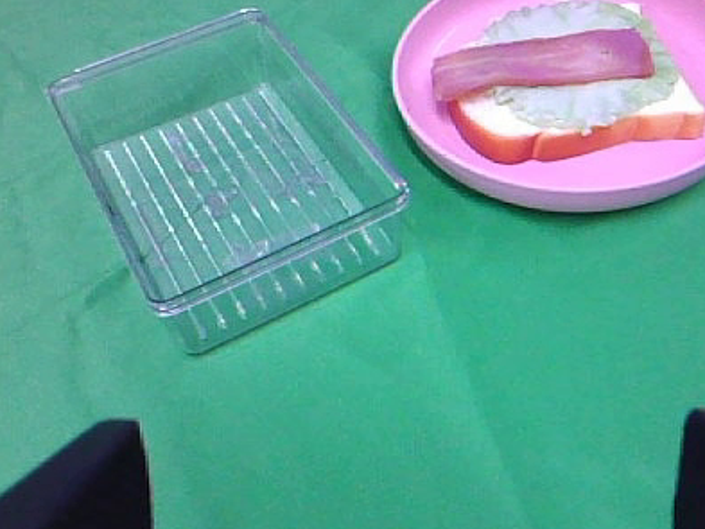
- depth to the spot at (363,2): 0.613 m
- measured depth of the spot at (433,86): 0.512 m
- excess range of the spot at (630,17) relative to the spot at (31,413): 0.104 m
- the spot at (147,321) camera distance: 0.455 m
- distance camera to the spot at (574,138): 0.483 m
